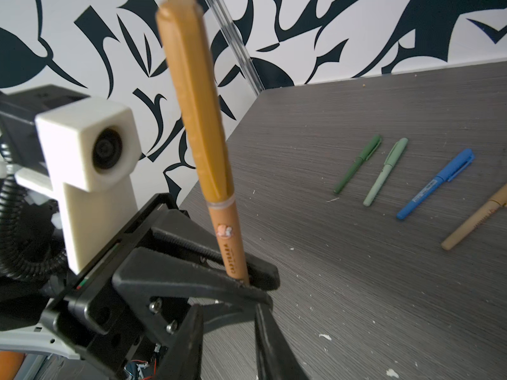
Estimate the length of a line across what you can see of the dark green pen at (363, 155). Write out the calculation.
Physical size ≈ 13.9 cm
Edge pixels: (334, 193), (380, 135)
Size in the image = sqrt((380 - 334)^2 + (193 - 135)^2) = 74 px
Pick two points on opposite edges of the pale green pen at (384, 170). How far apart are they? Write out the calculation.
Physical size ≈ 13.9 cm
Edge pixels: (364, 205), (404, 138)
Size in the image = sqrt((404 - 364)^2 + (205 - 138)^2) = 78 px
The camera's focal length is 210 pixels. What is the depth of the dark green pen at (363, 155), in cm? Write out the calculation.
Distance from the camera = focal length * physical size / size in the image = 210 * 13.9 / 74 = 39.4 cm
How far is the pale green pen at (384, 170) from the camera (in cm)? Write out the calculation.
Distance from the camera = focal length * physical size / size in the image = 210 * 13.9 / 78 = 37.4 cm
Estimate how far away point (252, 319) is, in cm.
11.2
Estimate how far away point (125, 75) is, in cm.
57.6
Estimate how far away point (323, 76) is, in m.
0.642
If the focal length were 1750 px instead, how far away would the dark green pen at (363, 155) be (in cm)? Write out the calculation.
Distance from the camera = focal length * physical size / size in the image = 1750 * 13.9 / 74 = 328.7 cm
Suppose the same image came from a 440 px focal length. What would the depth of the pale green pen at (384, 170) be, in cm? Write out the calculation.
Distance from the camera = focal length * physical size / size in the image = 440 * 13.9 / 78 = 78.4 cm
